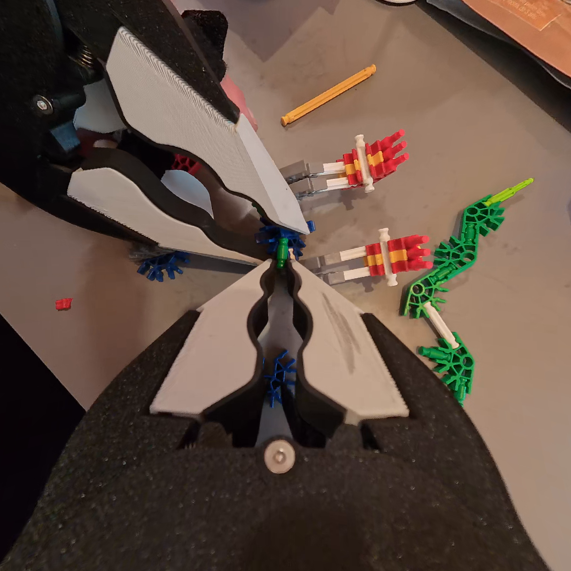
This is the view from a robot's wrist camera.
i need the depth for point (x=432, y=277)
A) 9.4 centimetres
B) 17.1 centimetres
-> B)
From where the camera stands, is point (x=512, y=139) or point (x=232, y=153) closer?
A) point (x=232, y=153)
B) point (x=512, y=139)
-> A)
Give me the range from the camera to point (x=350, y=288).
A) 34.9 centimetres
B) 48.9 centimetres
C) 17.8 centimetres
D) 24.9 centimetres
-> C)
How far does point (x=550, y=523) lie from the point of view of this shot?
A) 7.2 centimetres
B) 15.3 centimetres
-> B)
